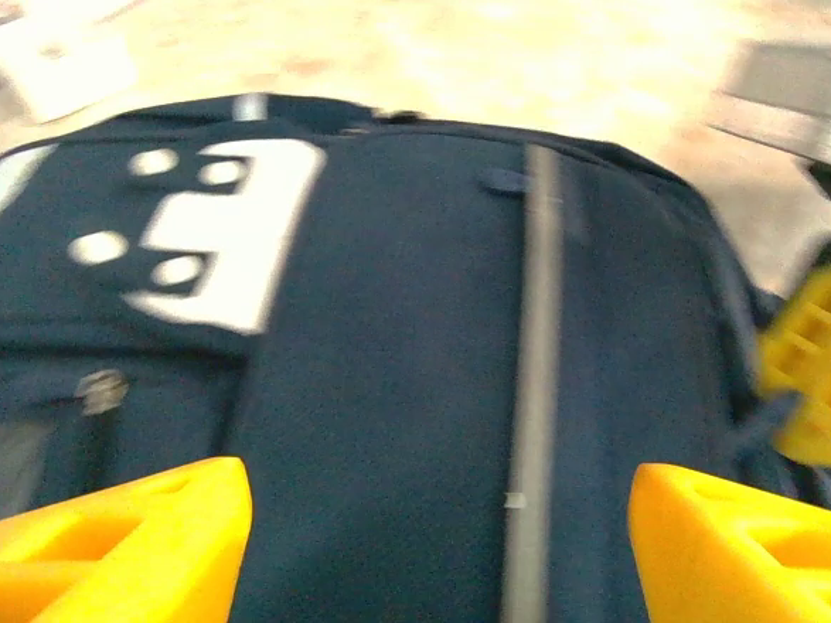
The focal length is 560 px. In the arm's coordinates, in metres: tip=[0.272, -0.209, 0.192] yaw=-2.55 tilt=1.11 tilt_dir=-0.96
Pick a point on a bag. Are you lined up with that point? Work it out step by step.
Bag: at (442, 329)
Where the gripper would land if it went straight down: (446, 576)
Offset right in the picture ≈ -0.002 m
Offset up in the picture ≈ 0.078 m
Picture right, in the arm's axes = (cos(yaw), sin(yaw)) = (cos(-2.55), sin(-2.55)) = (-0.830, -0.558)
Picture up, in the arm's axes = (-sin(yaw), cos(yaw)) = (0.558, -0.830)
Move = offset right * picture right + offset up * picture up = -0.002 * (-0.830, -0.558) + 0.078 * (0.558, -0.830) = (0.045, -0.064) m
New position = tip + move = (0.272, -0.209) + (0.045, -0.064) = (0.317, -0.273) m
Length of the move = sqrt(0.045^2 + (-0.064)^2) = 0.078 m
Lined up (within 0.02 m)? 0.078 >= 0.02, so no
